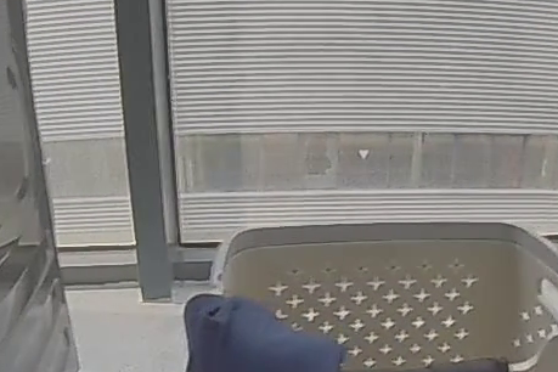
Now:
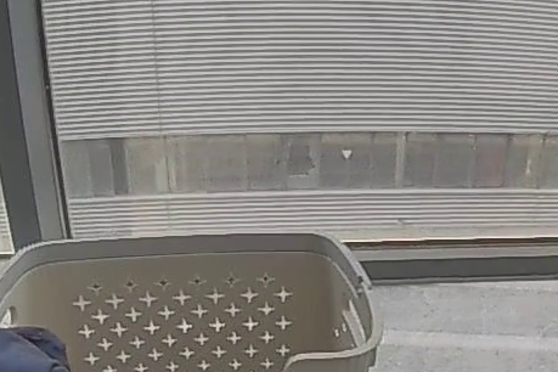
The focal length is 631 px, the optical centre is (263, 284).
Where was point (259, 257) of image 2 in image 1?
[448, 244]
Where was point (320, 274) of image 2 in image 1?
[508, 260]
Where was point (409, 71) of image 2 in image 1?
[516, 72]
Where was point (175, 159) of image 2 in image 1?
[290, 153]
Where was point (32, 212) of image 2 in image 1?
[156, 202]
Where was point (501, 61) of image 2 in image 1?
out of view
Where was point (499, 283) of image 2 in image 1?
out of view
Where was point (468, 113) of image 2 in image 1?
out of view
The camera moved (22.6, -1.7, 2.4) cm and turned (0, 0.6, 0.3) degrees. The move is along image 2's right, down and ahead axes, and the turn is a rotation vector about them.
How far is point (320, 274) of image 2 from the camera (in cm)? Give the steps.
In image 1: (508, 260)
Lens distortion: too large to triangulate
Estimated depth ≈ 72.4 cm
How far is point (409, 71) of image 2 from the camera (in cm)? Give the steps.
In image 1: (516, 72)
Lens distortion: too large to triangulate
Estimated depth ≈ 124.4 cm
